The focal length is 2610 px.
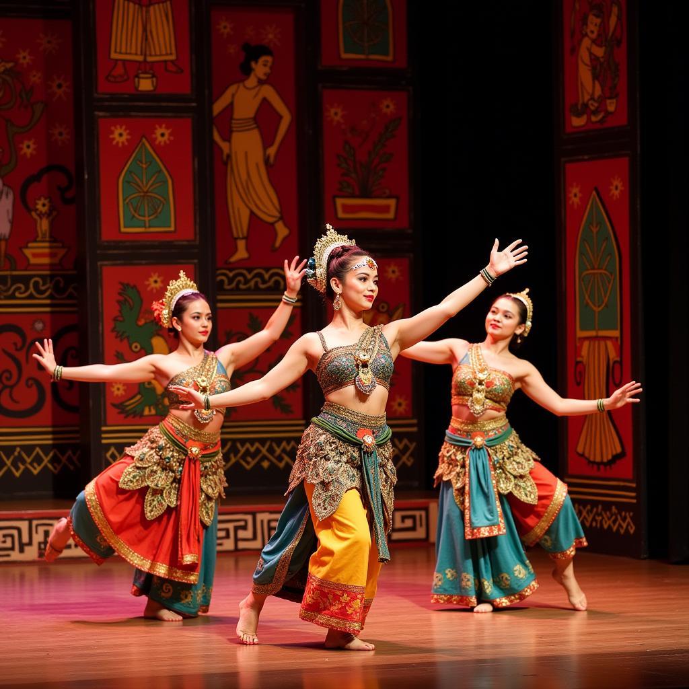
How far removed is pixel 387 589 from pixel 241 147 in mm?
4589

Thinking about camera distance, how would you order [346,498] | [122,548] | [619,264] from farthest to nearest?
[619,264]
[122,548]
[346,498]

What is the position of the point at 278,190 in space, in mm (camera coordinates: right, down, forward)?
(-394, -928, 15680)

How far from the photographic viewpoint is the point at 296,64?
51.1ft

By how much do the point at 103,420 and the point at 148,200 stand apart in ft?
4.08

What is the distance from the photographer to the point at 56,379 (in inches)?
399

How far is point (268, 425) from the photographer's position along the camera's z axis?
15680 millimetres

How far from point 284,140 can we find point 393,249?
93cm

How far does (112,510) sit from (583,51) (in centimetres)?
455

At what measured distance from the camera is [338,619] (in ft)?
27.3

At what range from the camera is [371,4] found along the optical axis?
50.5 ft

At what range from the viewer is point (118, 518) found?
10.1 metres

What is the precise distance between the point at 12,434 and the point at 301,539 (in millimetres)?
6836

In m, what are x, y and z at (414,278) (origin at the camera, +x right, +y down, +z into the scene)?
(0.42, -0.40, 15.69)

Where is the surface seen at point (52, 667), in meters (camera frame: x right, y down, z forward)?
(-0.93, 1.03, 8.30)

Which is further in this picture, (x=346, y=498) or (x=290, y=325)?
(x=290, y=325)

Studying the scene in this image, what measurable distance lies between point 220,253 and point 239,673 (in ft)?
26.0

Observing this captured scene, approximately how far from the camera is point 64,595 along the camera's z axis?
1156cm

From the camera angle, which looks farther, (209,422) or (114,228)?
(114,228)

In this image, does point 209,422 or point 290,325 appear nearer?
point 209,422

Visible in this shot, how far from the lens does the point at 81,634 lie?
9.59 metres

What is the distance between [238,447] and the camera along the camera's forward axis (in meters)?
15.6

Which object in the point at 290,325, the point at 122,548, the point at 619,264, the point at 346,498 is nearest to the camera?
the point at 346,498
